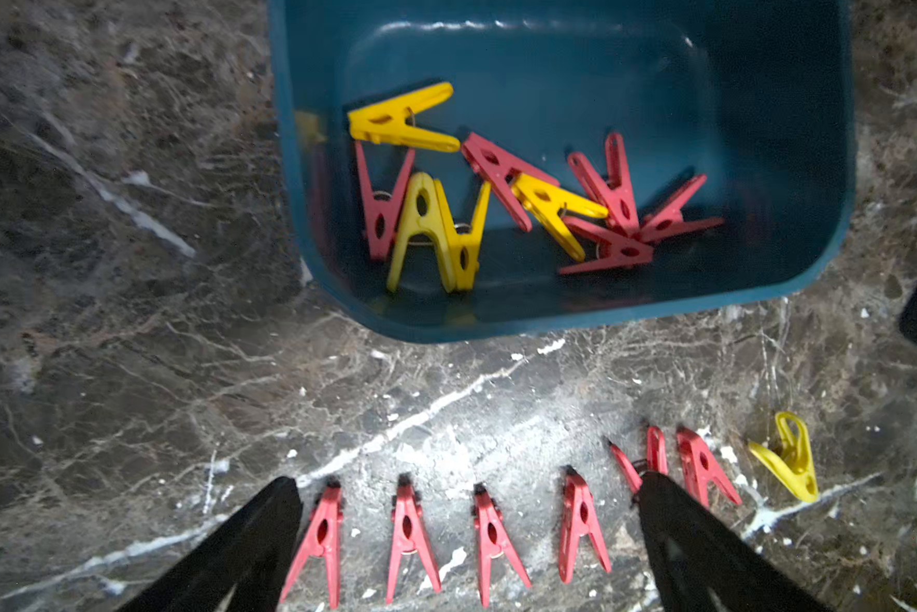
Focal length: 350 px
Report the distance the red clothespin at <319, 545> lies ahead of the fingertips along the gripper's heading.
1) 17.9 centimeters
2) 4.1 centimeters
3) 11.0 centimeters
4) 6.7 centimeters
2)
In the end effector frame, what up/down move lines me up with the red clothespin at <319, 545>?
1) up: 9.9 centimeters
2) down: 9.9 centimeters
2)
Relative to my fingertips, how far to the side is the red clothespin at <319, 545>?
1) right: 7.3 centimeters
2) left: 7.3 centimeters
2)
